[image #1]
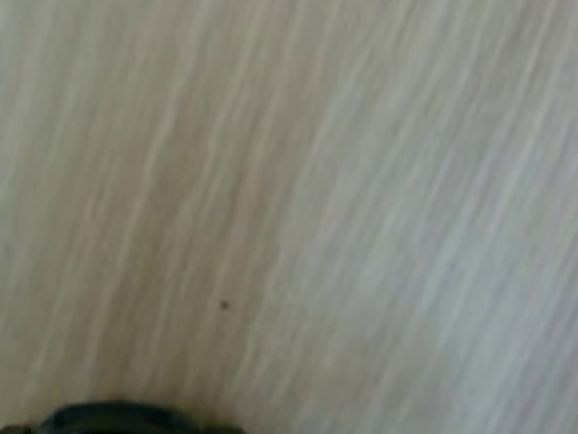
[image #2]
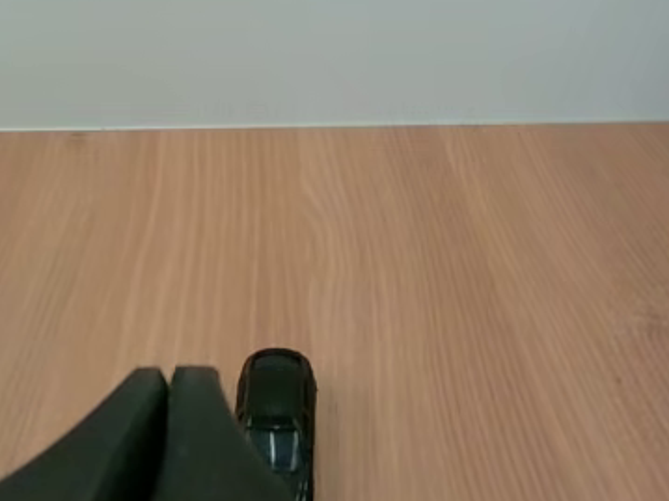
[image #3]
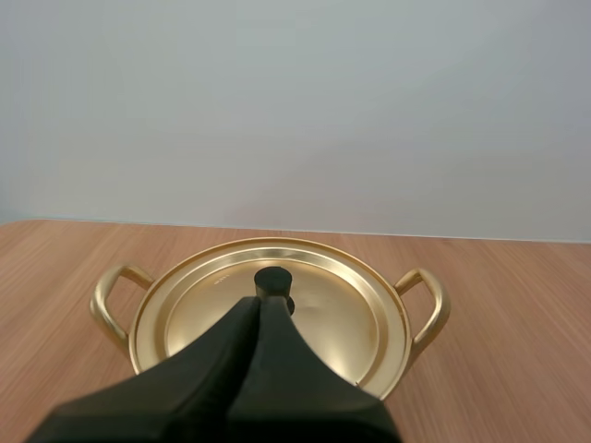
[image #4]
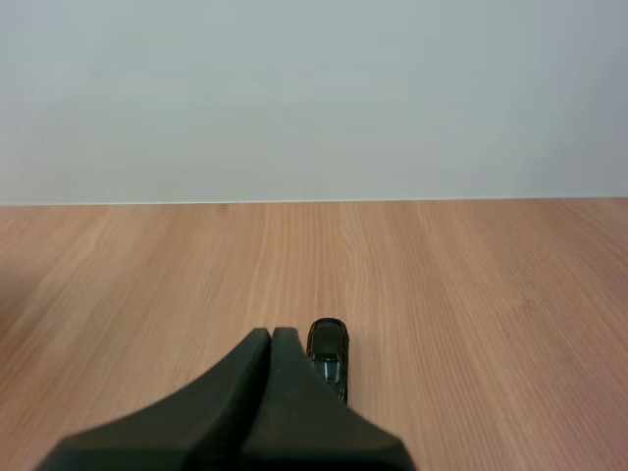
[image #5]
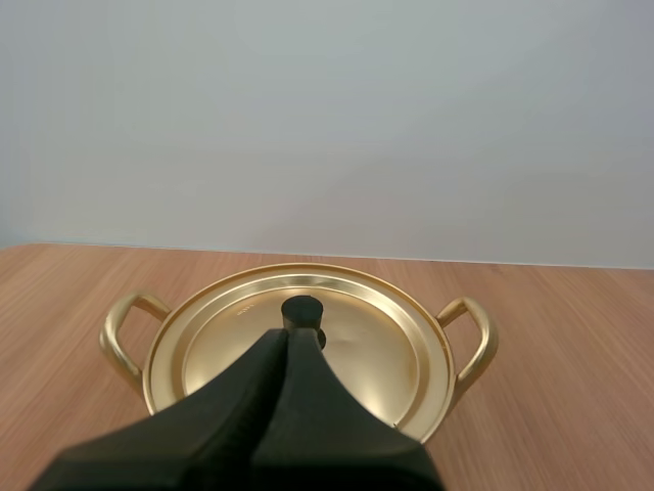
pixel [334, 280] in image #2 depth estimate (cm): 32
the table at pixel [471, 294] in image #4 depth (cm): 31
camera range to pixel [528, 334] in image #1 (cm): 12
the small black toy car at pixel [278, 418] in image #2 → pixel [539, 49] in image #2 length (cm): 27
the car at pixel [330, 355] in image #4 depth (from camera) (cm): 24
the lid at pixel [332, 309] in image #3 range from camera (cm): 24
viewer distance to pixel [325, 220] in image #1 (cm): 12
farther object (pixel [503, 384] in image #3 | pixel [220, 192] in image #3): pixel [220, 192] in image #3
